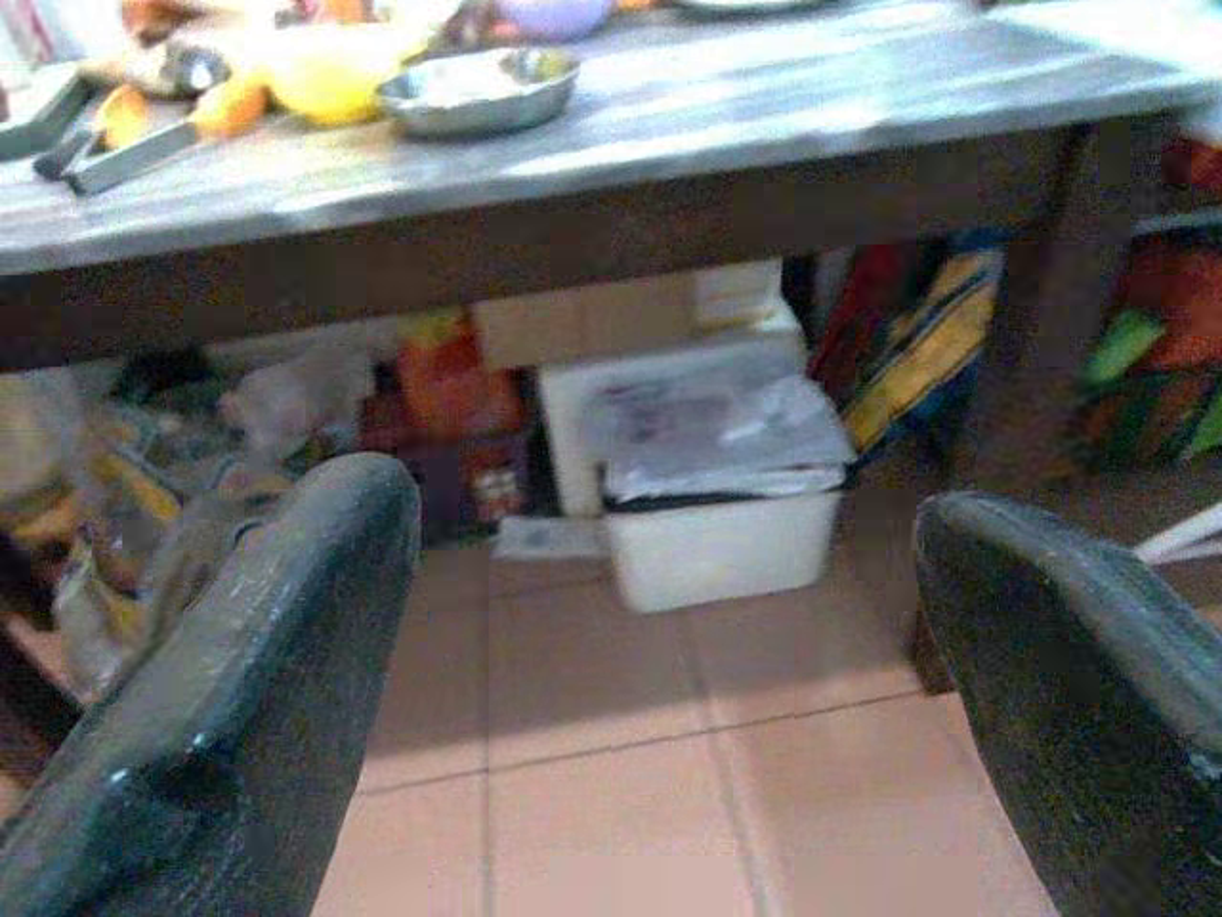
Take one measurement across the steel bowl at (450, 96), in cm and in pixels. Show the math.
Actual size ≈ 13.0 cm
Opposite edges: (380, 106), (573, 81)
Size in pixels = √((573 - 380)² + (106 - 81)²) = 195 px
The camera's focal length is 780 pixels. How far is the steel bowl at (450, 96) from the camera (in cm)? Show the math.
Distance from the camera = focal length · actual size / size in pixels = 780 · 13.0 / 195 = 52.0 cm
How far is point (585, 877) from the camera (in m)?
0.815
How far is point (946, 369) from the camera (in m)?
0.942
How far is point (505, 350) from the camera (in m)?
1.042
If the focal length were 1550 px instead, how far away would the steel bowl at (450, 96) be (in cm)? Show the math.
Distance from the camera = focal length · actual size / size in pixels = 1550 · 13.0 / 195 = 103.3 cm
